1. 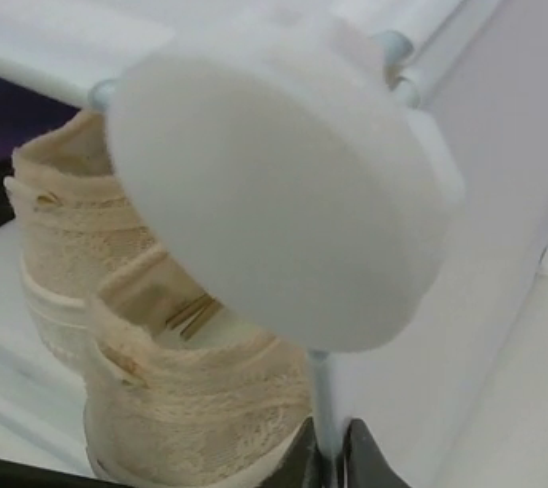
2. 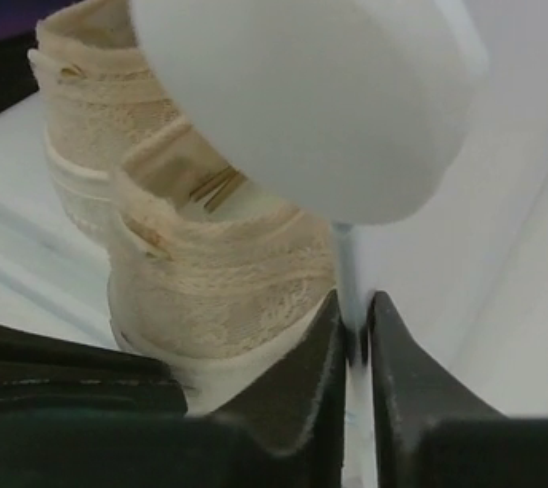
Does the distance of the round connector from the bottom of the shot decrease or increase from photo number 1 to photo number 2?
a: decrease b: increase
b
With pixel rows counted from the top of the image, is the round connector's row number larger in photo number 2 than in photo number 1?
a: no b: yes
a
